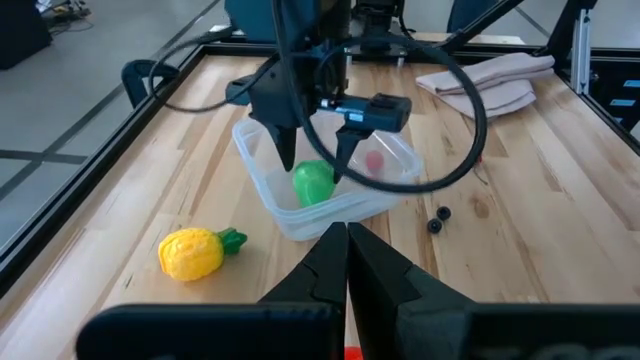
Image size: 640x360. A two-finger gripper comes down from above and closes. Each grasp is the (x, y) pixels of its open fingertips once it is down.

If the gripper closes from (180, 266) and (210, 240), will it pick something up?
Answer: No

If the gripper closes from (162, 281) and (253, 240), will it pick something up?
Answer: Yes

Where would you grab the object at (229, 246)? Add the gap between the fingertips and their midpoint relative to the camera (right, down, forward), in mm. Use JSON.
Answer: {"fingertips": [[162, 281], [224, 227]], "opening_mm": 76, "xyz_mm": [-124, 68, 317]}

